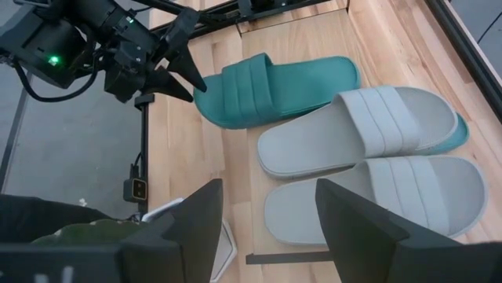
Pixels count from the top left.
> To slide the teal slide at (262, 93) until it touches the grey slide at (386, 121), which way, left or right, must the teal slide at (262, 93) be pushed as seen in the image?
Right.
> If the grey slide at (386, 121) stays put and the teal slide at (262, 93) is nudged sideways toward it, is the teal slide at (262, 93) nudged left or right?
Right.
